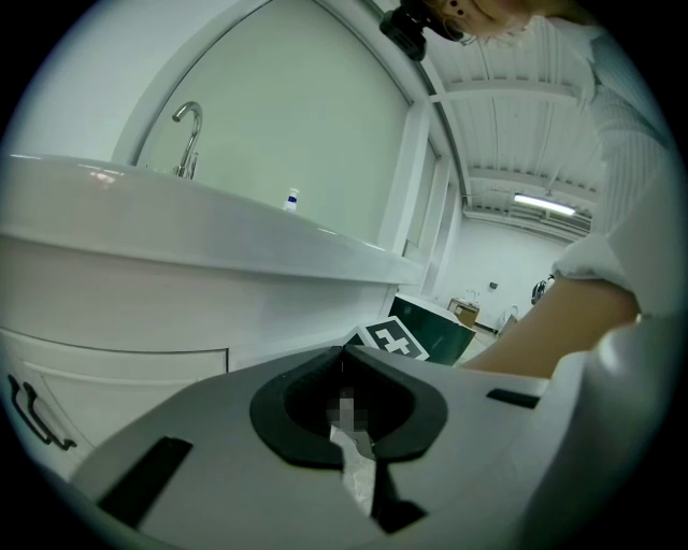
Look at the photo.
Could you estimate how far the surface at [329, 280] is from the camera?
A. 0.058 m
B. 0.108 m
C. 0.031 m
D. 0.202 m
Answer: D
How far from the camera would you say the surface at [275, 184] is?
A. 0.654 m
B. 0.957 m
C. 0.446 m
Answer: A
Say the depth of the surface at [273, 239].
A. 0.108 m
B. 0.161 m
Answer: A
Where along the depth axis is the surface at [467, 336], counting from the camera?
A. 0.261 m
B. 0.462 m
Answer: B
